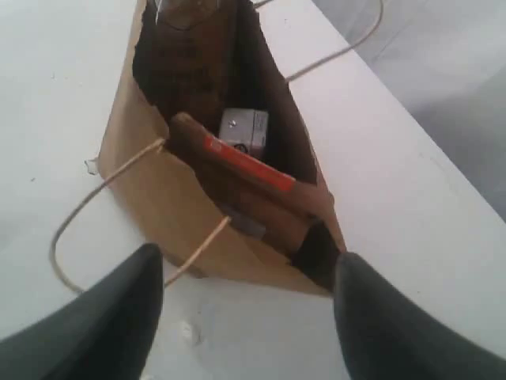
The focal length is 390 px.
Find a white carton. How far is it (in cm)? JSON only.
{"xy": [244, 131], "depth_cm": 34.8}
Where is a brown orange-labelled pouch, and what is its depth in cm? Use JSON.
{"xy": [249, 165], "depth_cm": 25.8}
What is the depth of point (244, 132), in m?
0.347
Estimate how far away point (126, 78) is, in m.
0.271
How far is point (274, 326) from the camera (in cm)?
46.9
